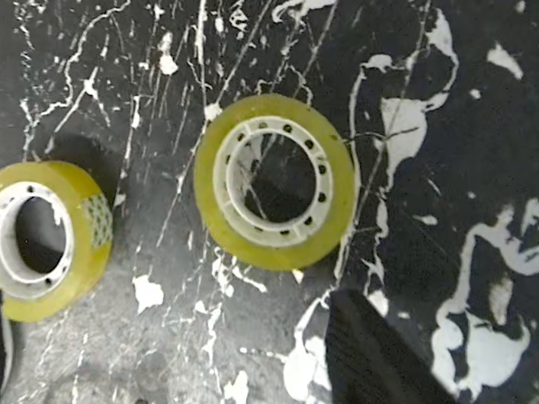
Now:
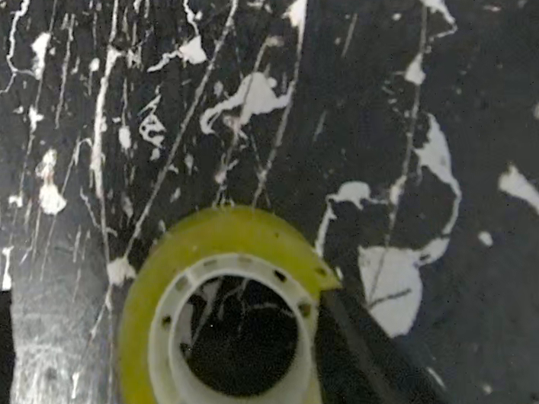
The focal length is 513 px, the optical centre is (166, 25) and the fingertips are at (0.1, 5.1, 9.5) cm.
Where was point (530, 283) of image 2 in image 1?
[506, 125]
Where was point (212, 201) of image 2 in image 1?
[279, 66]
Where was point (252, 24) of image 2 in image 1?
out of view
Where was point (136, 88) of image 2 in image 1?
out of view
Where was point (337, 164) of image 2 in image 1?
[368, 42]
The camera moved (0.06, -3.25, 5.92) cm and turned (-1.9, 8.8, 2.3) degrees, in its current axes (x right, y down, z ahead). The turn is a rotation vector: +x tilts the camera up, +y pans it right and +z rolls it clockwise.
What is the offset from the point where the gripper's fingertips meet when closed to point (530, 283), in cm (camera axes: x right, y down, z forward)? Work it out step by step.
Match in image 1: (506, 125)
Lens distortion: small
Corrected for the turn = (506, 125) rotated by (1.9, -8.8, -2.3) degrees = (404, 89)
Shift in y = 89 - 283 = -194 px
Pixels from centre = 89 - 25 = 64 px
Depth = (focal length * move down - pixels from centre * move ahead) / shift = (513 * (-3.25) - 64 * 5.92) / (-194) = (-1667.25 - 378.88) / (-194) = -2046.13 / (-194) = 10.5 cm
Right of the camera: about 7.5 cm
Down from the camera: about 5.0 cm
From the fingertips = (right, down, depth) - fingertips = (7.5, 5.0, 10.5) - (0.1, 5.1, 9.5) = (7.4, -0.1, 1.0) cm
Between the fingers? no
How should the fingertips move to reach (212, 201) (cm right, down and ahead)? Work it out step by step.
Match in image 1: (279, 66)
Lens distortion: small
Corrected for the turn = (279, 66) rotated by (1.9, -8.8, -2.3) degrees = (200, 45)
Shift in y = 45 - 201 = -156 px
Pixels from centre = 45 - 25 = 20 px
Depth = (focal length * move down - pixels from centre * move ahead) / shift = (513 * (-3.25) - 20 * 5.92) / (-156) = (-1667.25 - 118.4) / (-156) = -1785.65 / (-156) = 11.4 cm
Right of the camera: about 1.0 cm
Down from the camera: about 3.7 cm
From the fingertips = (right, down, depth) - fingertips = (1.0, 3.7, 11.4) - (0.1, 5.1, 9.5) = (0.9, -1.4, 1.9) cm
Between the fingers? no
